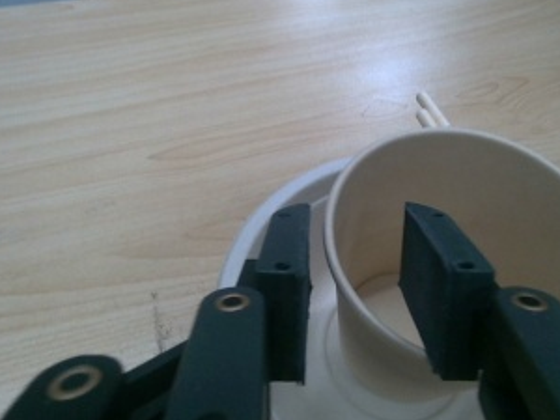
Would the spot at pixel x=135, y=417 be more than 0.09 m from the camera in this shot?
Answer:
Nope.
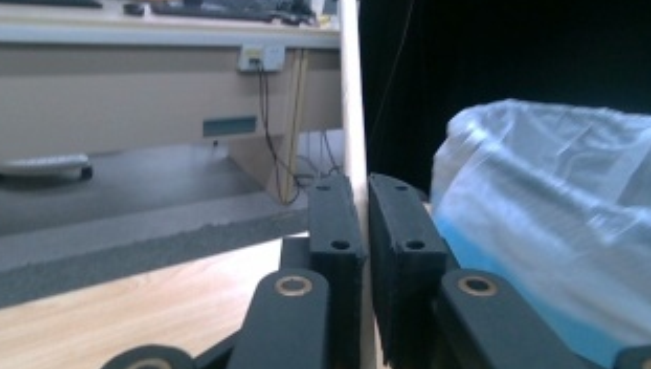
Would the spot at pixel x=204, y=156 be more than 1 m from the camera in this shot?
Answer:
Yep.
